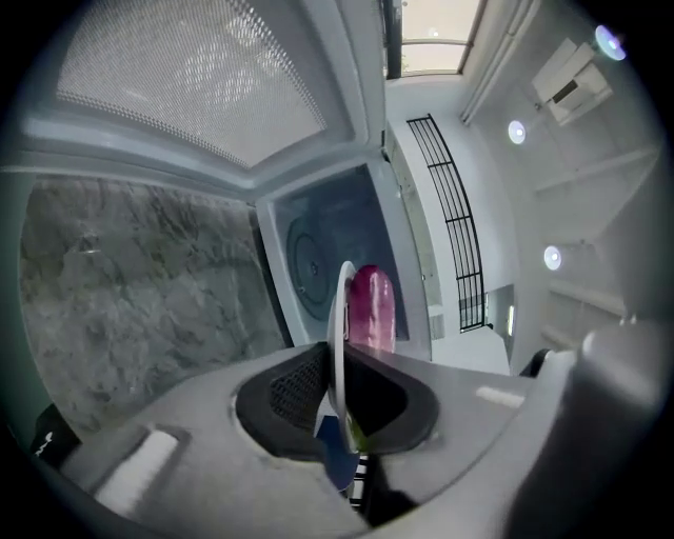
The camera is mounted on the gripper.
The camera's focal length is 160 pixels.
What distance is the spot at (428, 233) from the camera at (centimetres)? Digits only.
365.1
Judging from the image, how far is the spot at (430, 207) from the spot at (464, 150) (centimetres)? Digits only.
220.7
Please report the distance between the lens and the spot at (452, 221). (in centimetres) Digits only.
341.6
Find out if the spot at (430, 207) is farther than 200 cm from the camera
Yes.
